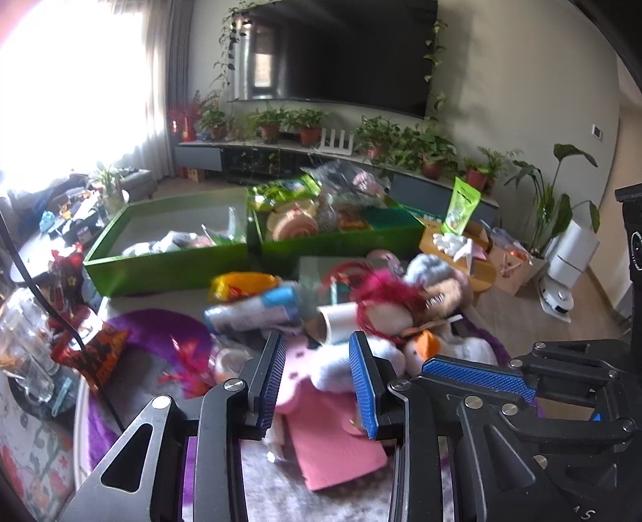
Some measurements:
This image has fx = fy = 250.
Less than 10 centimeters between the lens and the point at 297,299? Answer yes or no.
No

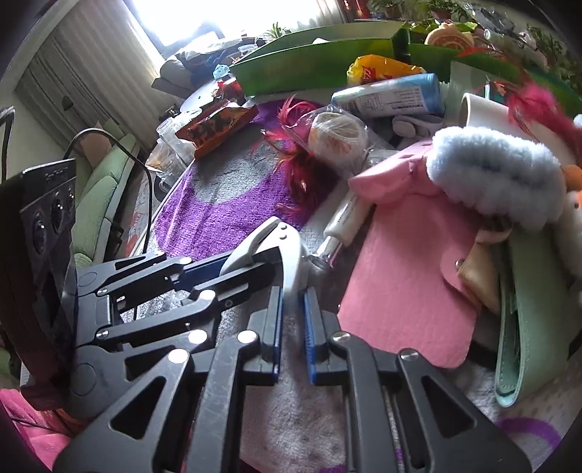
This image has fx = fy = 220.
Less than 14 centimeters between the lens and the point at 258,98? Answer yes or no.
No

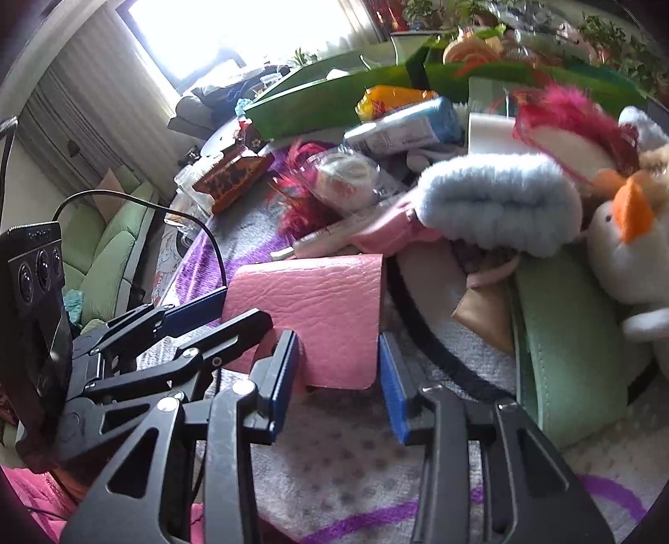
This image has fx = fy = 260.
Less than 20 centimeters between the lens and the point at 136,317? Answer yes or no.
Yes

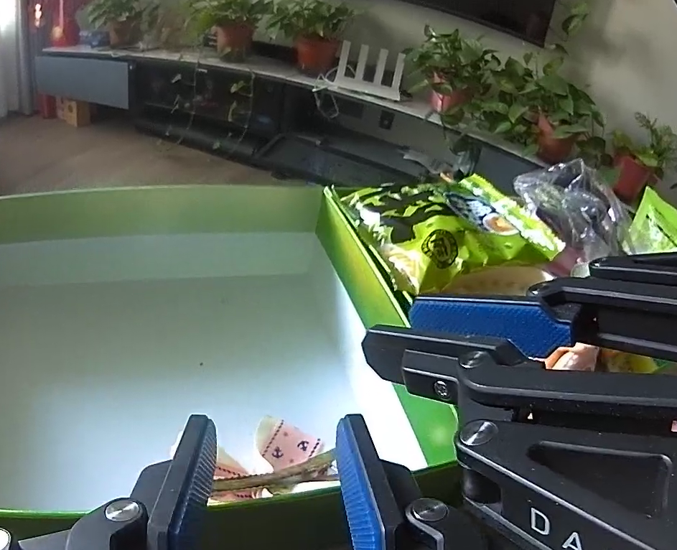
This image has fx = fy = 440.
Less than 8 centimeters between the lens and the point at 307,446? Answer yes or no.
No

